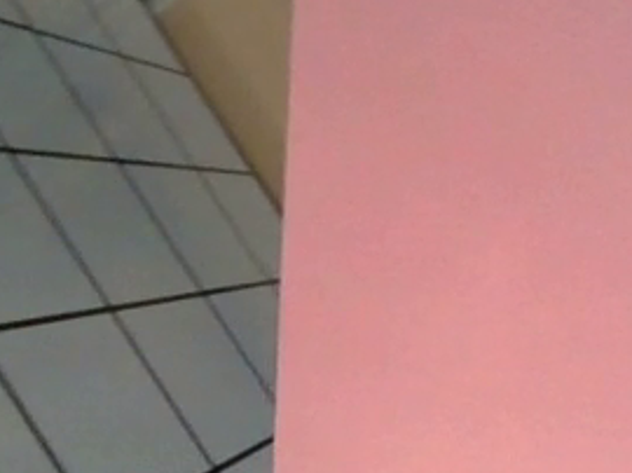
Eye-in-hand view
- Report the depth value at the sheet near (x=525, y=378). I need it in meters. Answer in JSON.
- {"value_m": 0.162}
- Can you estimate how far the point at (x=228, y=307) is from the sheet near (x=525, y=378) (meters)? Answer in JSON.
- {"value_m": 0.456}
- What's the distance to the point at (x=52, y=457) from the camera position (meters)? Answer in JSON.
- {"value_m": 0.395}
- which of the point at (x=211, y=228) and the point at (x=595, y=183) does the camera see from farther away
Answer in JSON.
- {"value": "point at (x=211, y=228)"}
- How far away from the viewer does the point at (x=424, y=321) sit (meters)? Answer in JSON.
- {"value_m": 0.160}
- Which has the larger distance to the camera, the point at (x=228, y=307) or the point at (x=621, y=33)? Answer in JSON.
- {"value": "point at (x=228, y=307)"}
